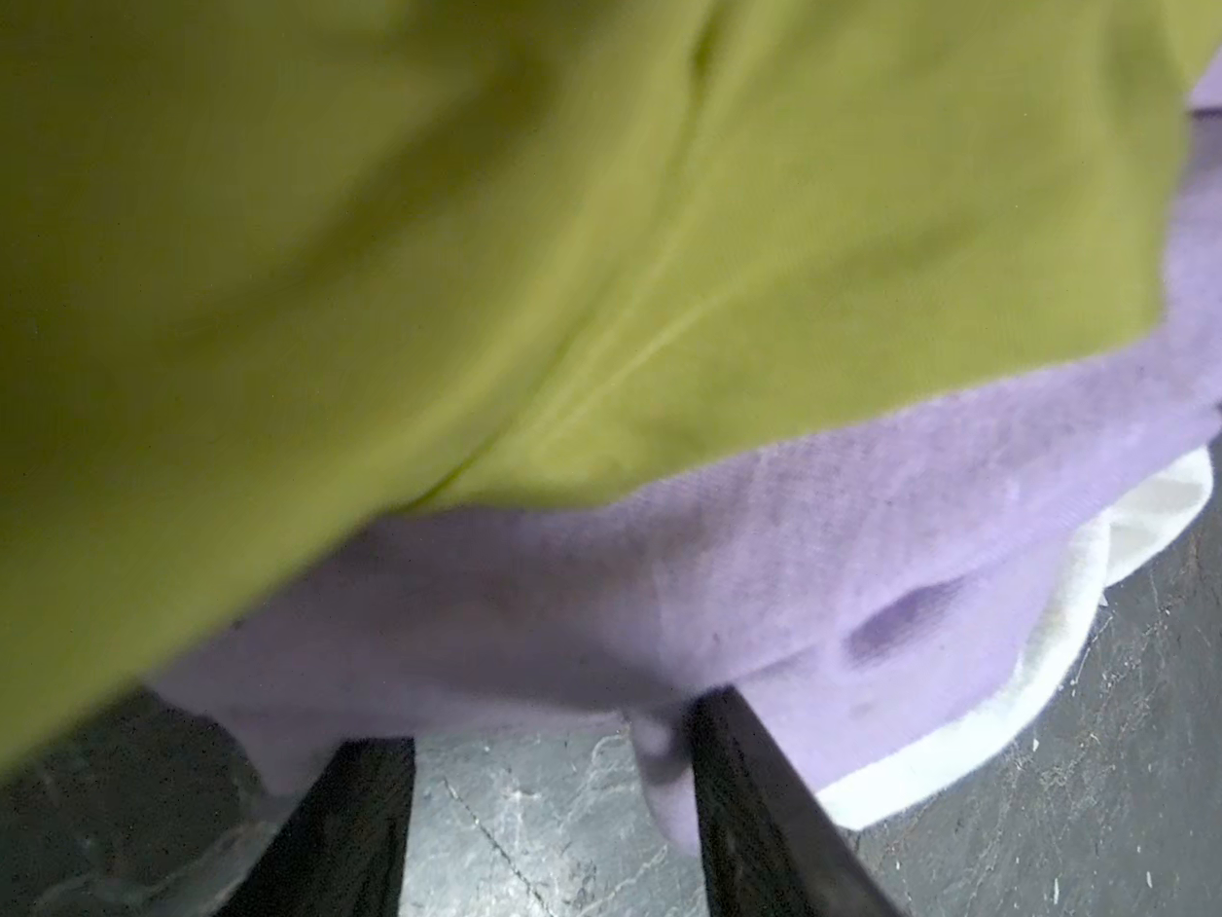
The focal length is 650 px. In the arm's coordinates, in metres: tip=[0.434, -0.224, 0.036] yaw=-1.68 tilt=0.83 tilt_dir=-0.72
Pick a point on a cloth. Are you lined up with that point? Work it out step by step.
Cloth: pixel (839, 571)
Going straight down, the gripper lands at: (551, 747)
Error right in the picture: about 0.011 m
Error up in the picture: about 0.025 m
Picture right, in the arm's axes = (cos(yaw), sin(yaw)) = (cos(-1.68), sin(-1.68)) = (-0.109, -0.994)
Picture up, in the arm's axes = (-sin(yaw), cos(yaw)) = (0.994, -0.109)
Move = error right * picture right + error up * picture up = 0.011 * (-0.109, -0.994) + 0.025 * (0.994, -0.109) = (0.024, -0.014) m
Goal = tip + move = (0.434, -0.224) + (0.024, -0.014) = (0.458, -0.238) m
Length of the move = sqrt(0.024^2 + (-0.014)^2) = 0.028 m
Lined up (within 0.02 m)? 0.028 >= 0.02, so no
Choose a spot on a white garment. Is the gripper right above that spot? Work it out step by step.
White garment: pixel (1163, 519)
Going straight down, the gripper lands at: (551, 747)
Error right in the picture: about 0.154 m
Error up in the picture: about 0.028 m
Picture right, in the arm's axes = (cos(yaw), sin(yaw)) = (cos(-1.68), sin(-1.68)) = (-0.109, -0.994)
Picture up, in the arm's axes = (-sin(yaw), cos(yaw)) = (0.994, -0.109)
Move = error right * picture right + error up * picture up = 0.154 * (-0.109, -0.994) + 0.028 * (0.994, -0.109) = (0.011, -0.156) m
Goal = tip + move = (0.434, -0.224) + (0.011, -0.156) = (0.445, -0.380) m
Length of the move = sqrt(0.011^2 + (-0.156)^2) = 0.156 m
Lined up (within 0.02 m)? 0.156 >= 0.02, so no
